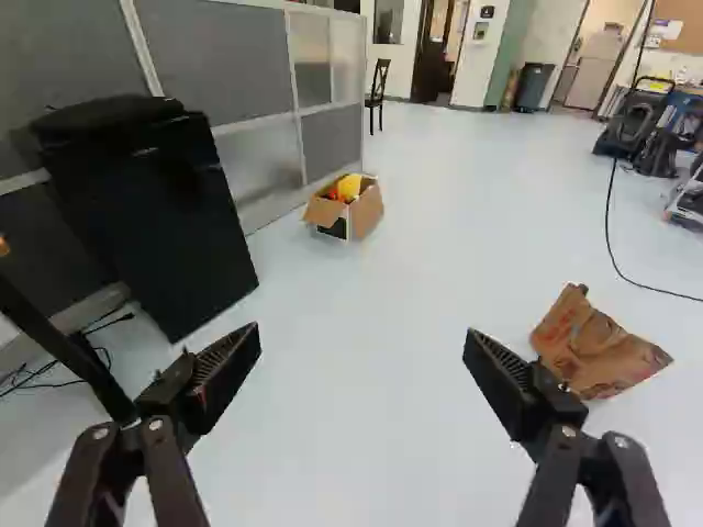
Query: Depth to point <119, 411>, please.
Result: 87.6cm
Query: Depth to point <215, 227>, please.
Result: 106.6cm
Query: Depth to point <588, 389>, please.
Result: 93.2cm
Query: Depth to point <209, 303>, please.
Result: 120.0cm
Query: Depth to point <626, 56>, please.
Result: 467.8cm
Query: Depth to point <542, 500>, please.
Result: 8.0cm
